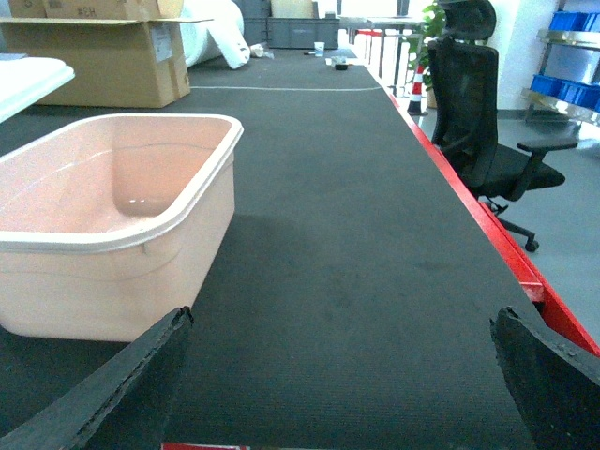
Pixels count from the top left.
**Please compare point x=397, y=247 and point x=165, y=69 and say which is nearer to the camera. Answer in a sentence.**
The nearer one is point x=397, y=247.

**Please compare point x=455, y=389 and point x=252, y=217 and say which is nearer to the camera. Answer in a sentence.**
The nearer one is point x=455, y=389.

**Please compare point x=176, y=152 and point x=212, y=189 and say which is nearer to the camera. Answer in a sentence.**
The nearer one is point x=212, y=189.

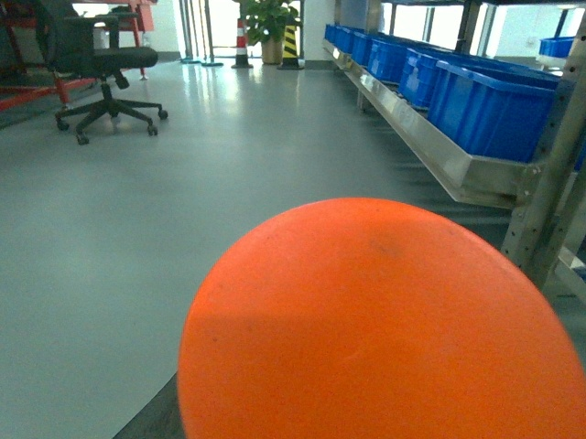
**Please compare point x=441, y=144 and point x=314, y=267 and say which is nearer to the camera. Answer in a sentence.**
The nearer one is point x=314, y=267.

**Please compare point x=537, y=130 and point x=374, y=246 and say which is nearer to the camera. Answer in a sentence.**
The nearer one is point x=374, y=246.

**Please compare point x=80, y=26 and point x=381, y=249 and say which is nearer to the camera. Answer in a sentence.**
The nearer one is point x=381, y=249.

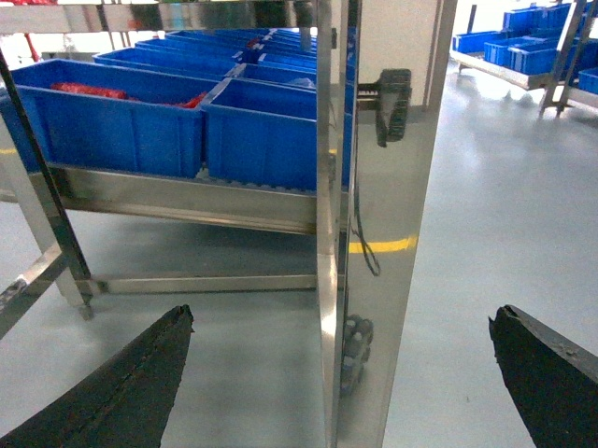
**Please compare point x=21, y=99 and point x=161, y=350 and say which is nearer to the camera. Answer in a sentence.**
The nearer one is point x=161, y=350.

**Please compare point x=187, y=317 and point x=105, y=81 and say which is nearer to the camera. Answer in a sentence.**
The nearer one is point x=187, y=317.

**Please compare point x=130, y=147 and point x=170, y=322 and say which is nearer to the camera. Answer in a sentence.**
The nearer one is point x=170, y=322.

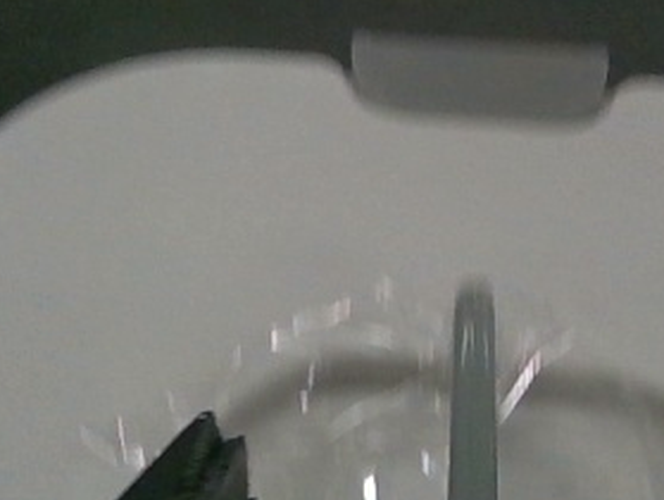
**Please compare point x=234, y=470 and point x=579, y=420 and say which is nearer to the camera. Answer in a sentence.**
The nearer one is point x=234, y=470.

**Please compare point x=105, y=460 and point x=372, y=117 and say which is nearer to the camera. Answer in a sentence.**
The nearer one is point x=105, y=460.

